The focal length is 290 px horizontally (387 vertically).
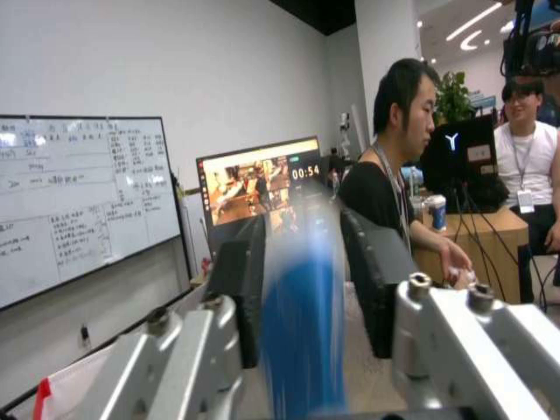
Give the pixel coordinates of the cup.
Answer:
(303, 327)

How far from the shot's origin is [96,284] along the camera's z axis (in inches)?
90.91

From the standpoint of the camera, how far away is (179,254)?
3.04m

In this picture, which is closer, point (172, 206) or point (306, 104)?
point (172, 206)

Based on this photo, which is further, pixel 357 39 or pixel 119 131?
pixel 357 39

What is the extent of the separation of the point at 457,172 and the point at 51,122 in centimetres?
256.4

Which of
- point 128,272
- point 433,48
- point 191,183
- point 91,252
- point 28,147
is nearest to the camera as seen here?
point 28,147

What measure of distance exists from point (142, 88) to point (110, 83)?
0.983 ft

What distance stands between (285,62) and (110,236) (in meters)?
3.64

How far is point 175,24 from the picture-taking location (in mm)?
3015

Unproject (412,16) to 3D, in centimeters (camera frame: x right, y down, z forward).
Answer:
(222.9, -245.8, 469.5)

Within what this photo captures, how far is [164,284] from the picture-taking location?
2.87m

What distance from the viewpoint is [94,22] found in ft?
7.67

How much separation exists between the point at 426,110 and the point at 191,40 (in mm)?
2945

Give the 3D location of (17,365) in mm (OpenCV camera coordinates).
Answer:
(-1741, 763, 1883)

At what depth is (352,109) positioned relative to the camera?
5.58 metres

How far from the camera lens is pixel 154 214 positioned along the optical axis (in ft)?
8.46

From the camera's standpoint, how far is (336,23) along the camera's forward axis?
5.68 meters
